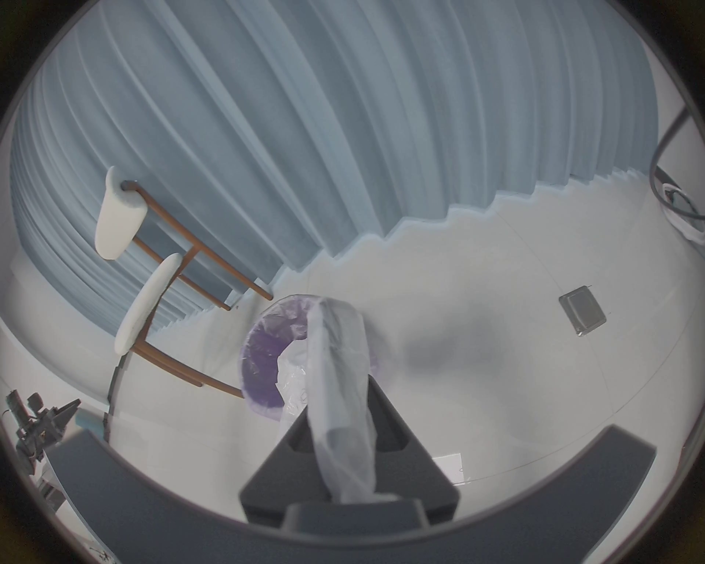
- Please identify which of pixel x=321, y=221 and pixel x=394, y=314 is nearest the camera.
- Pixel x=394, y=314
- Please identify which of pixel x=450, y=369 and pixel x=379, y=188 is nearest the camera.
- Pixel x=450, y=369
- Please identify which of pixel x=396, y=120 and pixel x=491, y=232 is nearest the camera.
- Pixel x=396, y=120
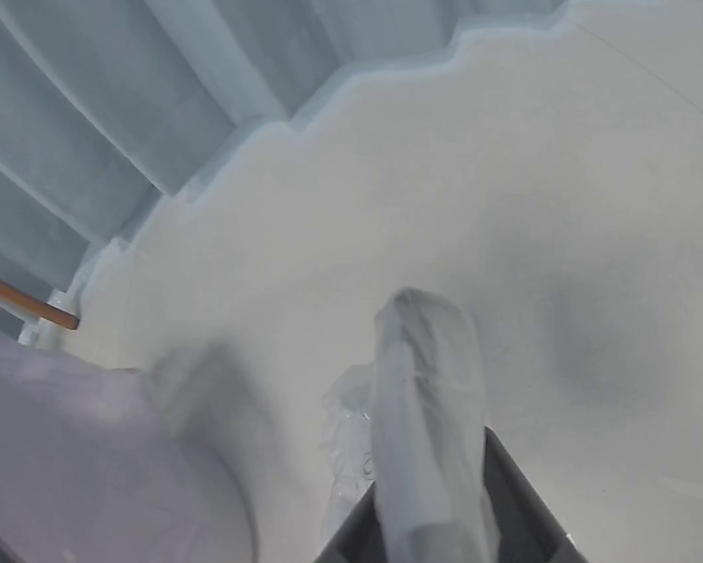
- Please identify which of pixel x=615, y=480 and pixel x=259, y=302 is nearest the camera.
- Pixel x=615, y=480
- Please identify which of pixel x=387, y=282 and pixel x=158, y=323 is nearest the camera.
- Pixel x=387, y=282
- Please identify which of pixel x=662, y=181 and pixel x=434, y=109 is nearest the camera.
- Pixel x=662, y=181
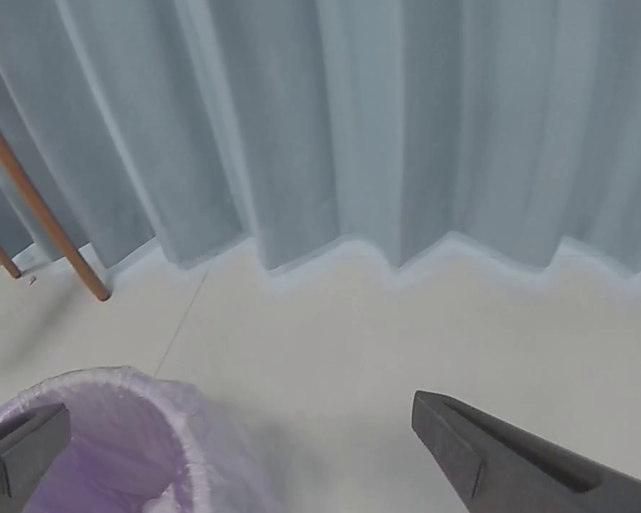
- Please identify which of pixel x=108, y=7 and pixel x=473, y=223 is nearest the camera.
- Pixel x=108, y=7
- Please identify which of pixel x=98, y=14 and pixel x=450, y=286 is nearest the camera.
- Pixel x=98, y=14
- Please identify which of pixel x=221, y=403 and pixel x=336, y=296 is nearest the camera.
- Pixel x=221, y=403
